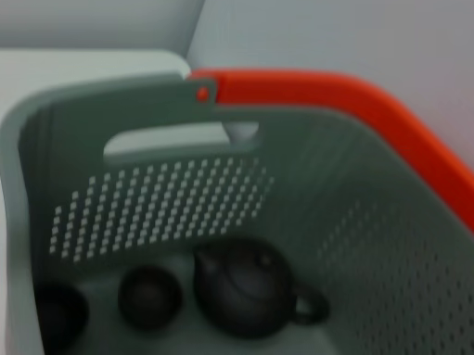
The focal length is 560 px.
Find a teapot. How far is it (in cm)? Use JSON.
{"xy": [248, 292], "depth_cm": 39.8}
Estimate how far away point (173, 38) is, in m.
0.699
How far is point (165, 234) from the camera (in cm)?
42.5
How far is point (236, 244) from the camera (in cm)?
42.3
